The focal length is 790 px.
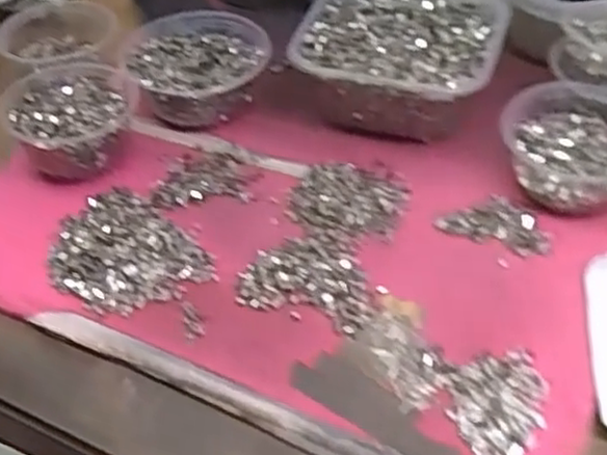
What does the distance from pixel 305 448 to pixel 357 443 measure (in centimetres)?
3.3

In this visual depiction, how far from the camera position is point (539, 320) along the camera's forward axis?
55.3 cm

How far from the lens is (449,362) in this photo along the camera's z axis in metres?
0.53

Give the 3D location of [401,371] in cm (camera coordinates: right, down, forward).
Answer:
(6.6, 9.7, 53.3)

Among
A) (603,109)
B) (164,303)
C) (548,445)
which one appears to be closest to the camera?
(548,445)

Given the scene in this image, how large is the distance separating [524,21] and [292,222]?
303 millimetres

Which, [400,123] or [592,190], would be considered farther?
[400,123]

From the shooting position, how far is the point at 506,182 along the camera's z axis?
63.5 centimetres

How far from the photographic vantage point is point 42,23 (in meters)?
0.85

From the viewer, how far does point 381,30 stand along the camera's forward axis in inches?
28.81

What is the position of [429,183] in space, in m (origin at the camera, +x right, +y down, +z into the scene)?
(0.105, -0.037, 0.660)

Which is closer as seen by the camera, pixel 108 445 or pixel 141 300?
pixel 108 445

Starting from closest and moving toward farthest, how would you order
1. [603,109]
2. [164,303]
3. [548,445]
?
[548,445], [164,303], [603,109]

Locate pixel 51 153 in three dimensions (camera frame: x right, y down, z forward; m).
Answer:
(-0.212, -0.063, 0.659)

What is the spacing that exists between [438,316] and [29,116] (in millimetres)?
372

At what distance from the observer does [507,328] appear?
548 mm

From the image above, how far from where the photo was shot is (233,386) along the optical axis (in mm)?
526

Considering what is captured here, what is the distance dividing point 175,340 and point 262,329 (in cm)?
6.2

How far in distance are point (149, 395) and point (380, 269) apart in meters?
0.19

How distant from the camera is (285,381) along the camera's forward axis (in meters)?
0.53

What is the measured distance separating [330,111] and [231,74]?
0.09 m

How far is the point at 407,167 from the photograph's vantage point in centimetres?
66.6

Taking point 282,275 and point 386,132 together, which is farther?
point 386,132
